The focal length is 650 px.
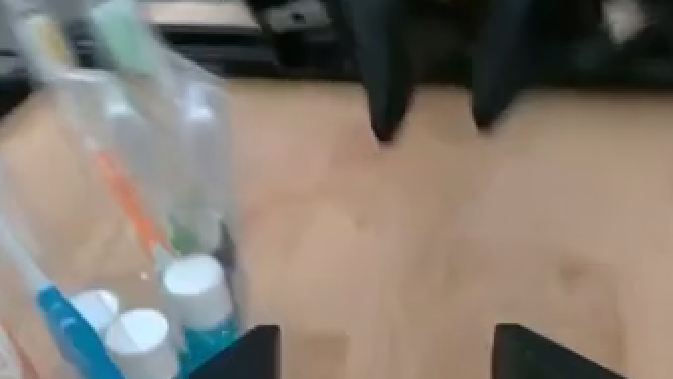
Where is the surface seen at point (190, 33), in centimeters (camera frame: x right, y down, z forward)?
(-14.4, -15.2, 64.8)

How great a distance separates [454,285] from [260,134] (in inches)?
8.65

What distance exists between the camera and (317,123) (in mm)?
534

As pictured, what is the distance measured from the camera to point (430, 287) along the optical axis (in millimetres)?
374

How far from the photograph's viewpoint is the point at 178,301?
0.24 m

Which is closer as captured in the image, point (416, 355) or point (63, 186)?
point (416, 355)

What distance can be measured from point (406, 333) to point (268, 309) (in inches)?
3.09

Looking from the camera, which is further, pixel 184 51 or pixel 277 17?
pixel 184 51

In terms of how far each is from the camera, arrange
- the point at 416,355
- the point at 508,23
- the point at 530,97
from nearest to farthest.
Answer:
the point at 508,23, the point at 416,355, the point at 530,97

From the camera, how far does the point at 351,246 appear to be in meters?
0.41

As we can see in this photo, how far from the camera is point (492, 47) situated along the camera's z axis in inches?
7.89

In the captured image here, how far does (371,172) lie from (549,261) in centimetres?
14.3

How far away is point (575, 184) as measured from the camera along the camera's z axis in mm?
449

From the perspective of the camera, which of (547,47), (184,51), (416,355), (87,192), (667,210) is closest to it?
(547,47)

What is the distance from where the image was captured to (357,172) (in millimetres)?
474

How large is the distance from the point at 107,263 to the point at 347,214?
15.6 cm

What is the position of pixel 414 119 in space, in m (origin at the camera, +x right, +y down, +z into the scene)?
(0.062, -0.055, 0.529)

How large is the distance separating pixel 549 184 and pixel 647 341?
5.61 inches

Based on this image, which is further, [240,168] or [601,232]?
[240,168]

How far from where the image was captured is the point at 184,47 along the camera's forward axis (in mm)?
632

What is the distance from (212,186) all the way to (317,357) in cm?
15.1

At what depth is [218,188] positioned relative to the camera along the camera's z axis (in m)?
0.22

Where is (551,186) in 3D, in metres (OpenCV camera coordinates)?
(0.146, -0.002, 0.448)
